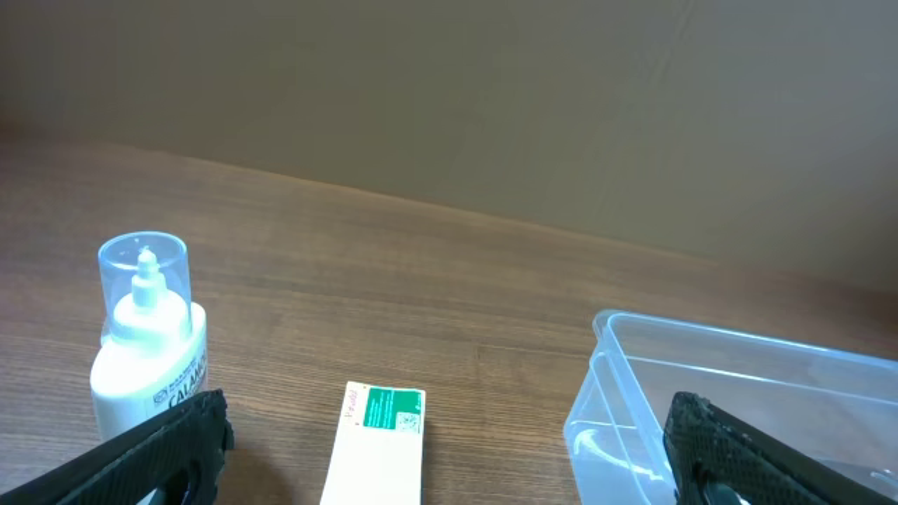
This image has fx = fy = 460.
Suppose the image is cut in two down the middle and only the right piece is saved. Is the part of the container at (815, 393) in the saved piece?
Options: yes | no
Answer:
yes
With the picture turned half a revolution, where would the gripper lie relative to the small bottle at (148, 372), right or left?
Options: right | left
Answer:
left
